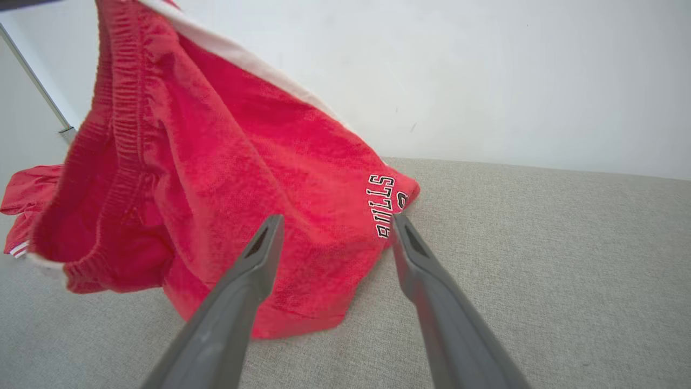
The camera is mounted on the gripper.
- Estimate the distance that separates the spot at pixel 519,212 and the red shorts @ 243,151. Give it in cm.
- 28.1cm
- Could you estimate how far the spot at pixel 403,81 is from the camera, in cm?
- 47.3cm
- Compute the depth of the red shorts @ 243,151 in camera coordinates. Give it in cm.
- 15.7cm
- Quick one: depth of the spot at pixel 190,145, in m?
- 0.150m
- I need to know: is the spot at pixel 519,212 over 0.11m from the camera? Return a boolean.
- true
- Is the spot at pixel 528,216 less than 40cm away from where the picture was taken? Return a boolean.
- true
